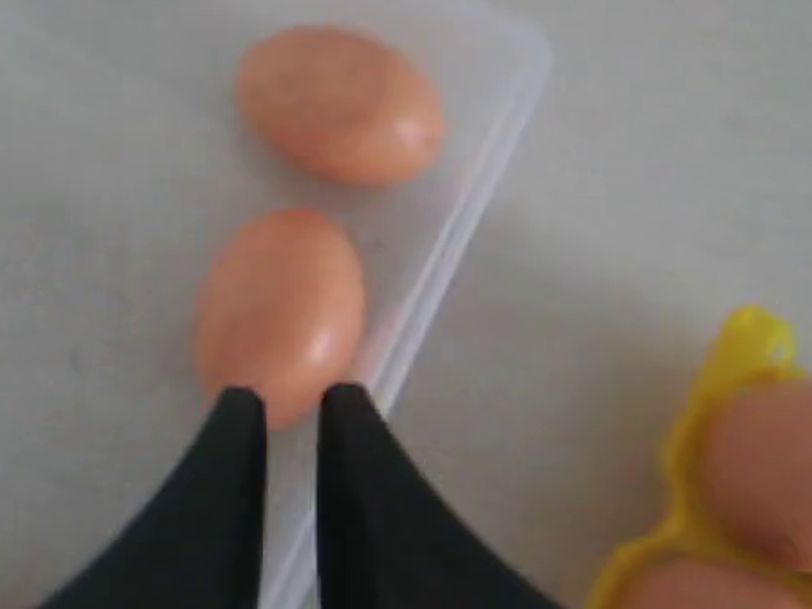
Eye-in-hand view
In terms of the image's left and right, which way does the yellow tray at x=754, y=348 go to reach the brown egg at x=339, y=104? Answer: left
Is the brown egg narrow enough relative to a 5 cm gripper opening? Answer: yes
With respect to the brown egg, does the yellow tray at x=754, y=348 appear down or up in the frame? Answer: down
